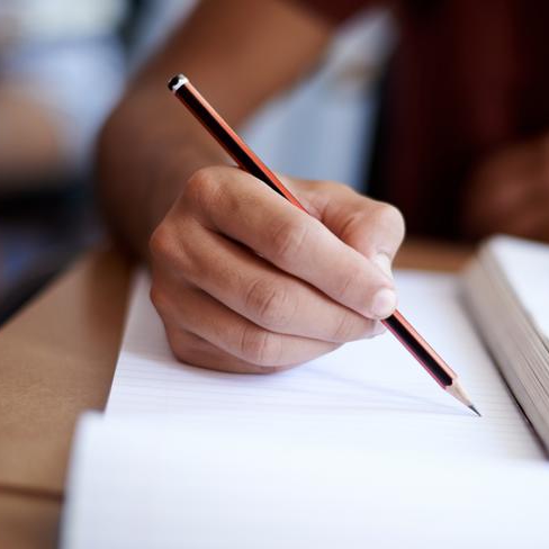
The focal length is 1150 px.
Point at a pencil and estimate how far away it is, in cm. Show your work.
Pixel: (276, 186)
Edge pixels: (174, 78), (478, 412)
Size in pixels = sqrt((478 - 174)^2 + (412 - 78)^2) = 452 px
Real size: about 16.8 cm
Distance = focal length * real size / size in pixels = 1150 * 16.8 / 452 = 42.7 cm
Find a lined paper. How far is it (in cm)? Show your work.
Pixel: (336, 386)
Edge pixels: (117, 372), (512, 399)
Size in pixels = sqrt((512 - 117)^2 + (399 - 372)^2) = 396 px
Real size: about 14.9 cm
Distance = focal length * real size / size in pixels = 1150 * 14.9 / 396 = 43.3 cm
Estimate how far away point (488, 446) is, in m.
0.409
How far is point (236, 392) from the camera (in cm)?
42.9
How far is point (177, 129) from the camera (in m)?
0.614
